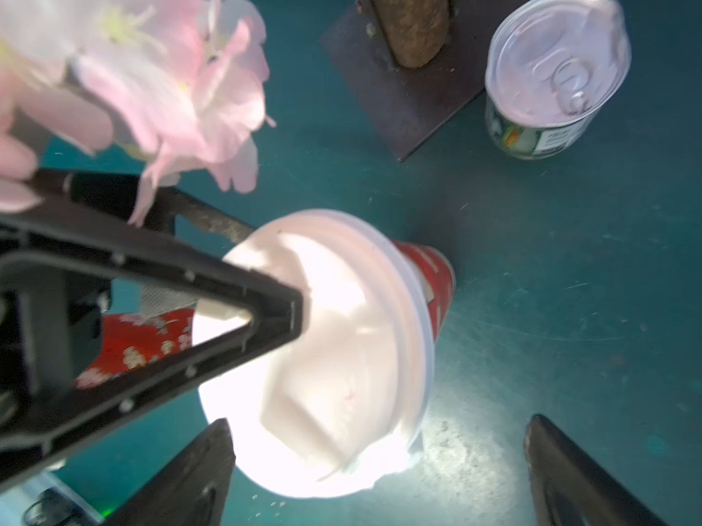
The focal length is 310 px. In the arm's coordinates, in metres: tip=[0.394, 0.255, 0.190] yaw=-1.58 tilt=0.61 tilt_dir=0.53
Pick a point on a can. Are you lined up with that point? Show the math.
Can: at (553, 82)
Going straight down, the gripper lands at: (374, 443)
Offset right in the image ≈ 0.073 m
Offset up in the image ≈ 0.158 m
Image right, in the arm's axes = (cos(yaw), sin(yaw)) = (cos(-1.58), sin(-1.58)) = (-0.009, -1.000)
Image up, in the arm's axes = (-sin(yaw), cos(yaw)) = (1.000, -0.009)
Move = offset right * image right + offset up * image up = 0.073 * (-0.009, -1.000) + 0.158 * (1.000, -0.009) = (0.157, -0.074) m
Goal = tip + move = (0.394, 0.255) + (0.157, -0.074) = (0.551, 0.181) m
Length of the move = sqrt(0.157^2 + (-0.074)^2) = 0.174 m
Lined up (within 0.02 m)? 0.174 >= 0.02, so no
